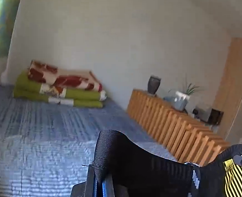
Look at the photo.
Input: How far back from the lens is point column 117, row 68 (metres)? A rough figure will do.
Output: Approx. 2.24 m
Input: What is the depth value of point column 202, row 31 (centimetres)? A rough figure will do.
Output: Approx. 272 cm
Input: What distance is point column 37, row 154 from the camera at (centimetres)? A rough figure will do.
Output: Approx. 76 cm
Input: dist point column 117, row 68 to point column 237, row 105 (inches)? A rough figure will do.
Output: Approx. 105 in
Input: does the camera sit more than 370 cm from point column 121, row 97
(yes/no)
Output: No
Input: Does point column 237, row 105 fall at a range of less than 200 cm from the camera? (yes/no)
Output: No
